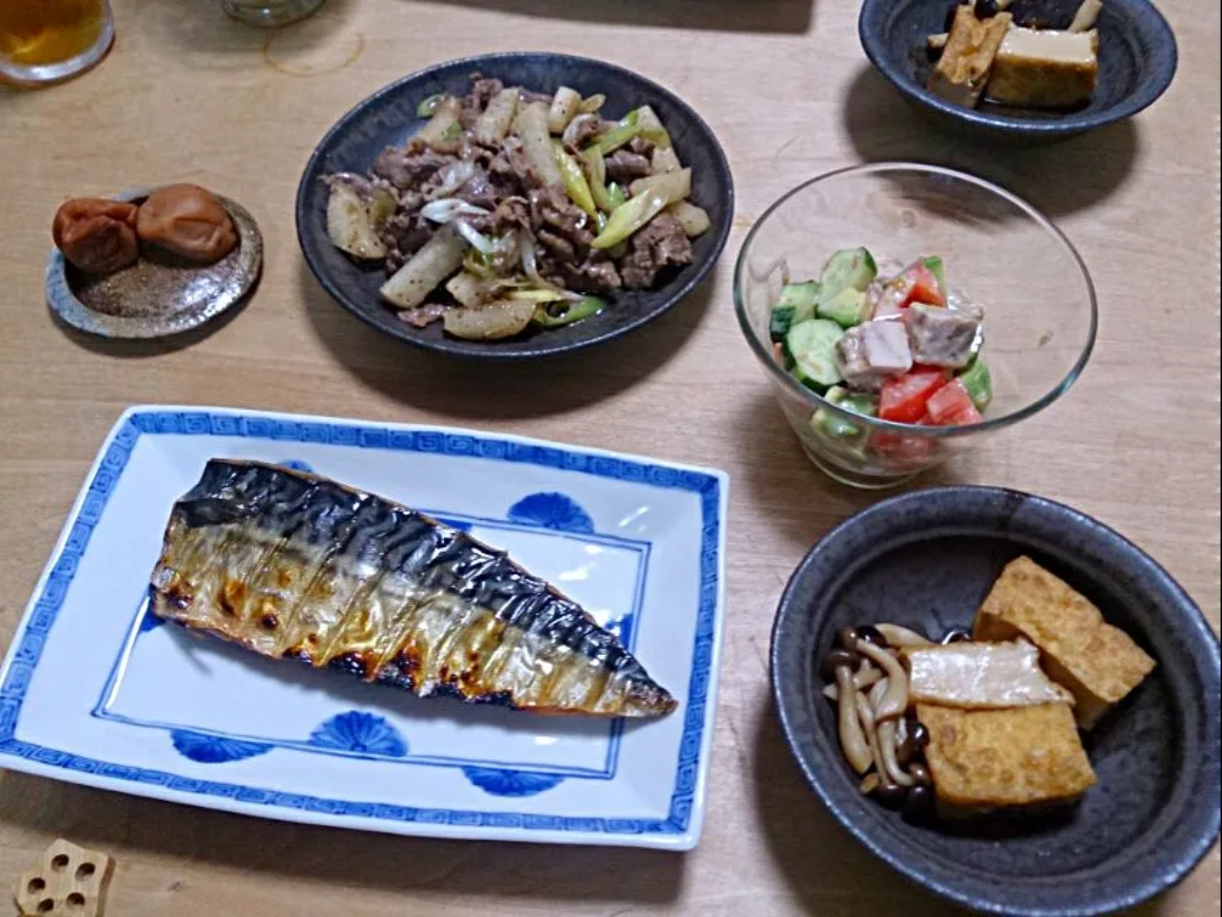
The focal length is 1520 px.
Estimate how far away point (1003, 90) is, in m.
0.710
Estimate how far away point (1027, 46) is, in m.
0.695
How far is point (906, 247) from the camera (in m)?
0.650
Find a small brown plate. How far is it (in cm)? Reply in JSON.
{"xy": [158, 285], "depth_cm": 68.2}
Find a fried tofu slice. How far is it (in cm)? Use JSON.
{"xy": [1063, 636], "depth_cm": 52.3}
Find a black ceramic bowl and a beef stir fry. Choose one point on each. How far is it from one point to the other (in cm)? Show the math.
Black ceramic bowl: at (529, 75), depth ~ 72.0 cm
Beef stir fry: at (519, 209), depth ~ 65.2 cm
Offset across the image ~ 7.5 cm
Depth offset = 72.0 - 65.2 = 6.8 cm
Total distance = sqrt(offset across the image**2 + depth offset**2) = sqrt(7.5**2 + 6.8**2) = 10.1 cm
